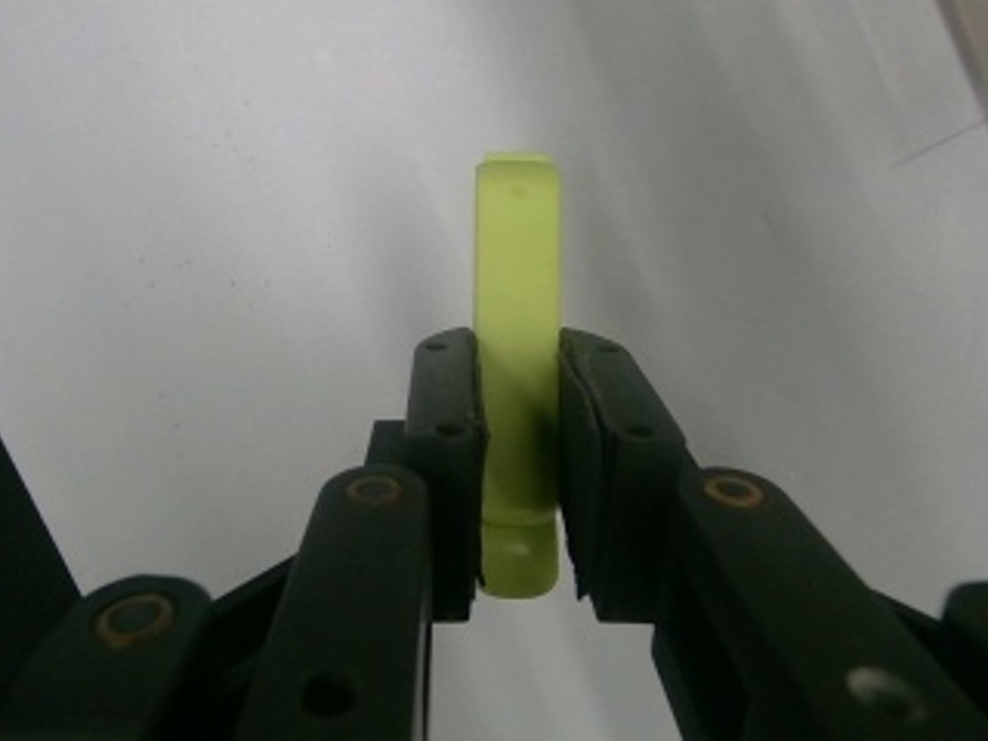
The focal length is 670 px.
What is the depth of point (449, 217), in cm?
15.0
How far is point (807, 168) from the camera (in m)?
0.14
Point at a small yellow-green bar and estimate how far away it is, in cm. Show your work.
Location: (514, 304)
Edges: (518, 155), (518, 597)
Size in the image = 597 - 155 = 442 px
Physical size ≈ 6.1 cm
Depth = focal length × physical size / size in the image = 670 × 6.1 / 442 = 9.2 cm
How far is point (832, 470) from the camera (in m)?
0.15
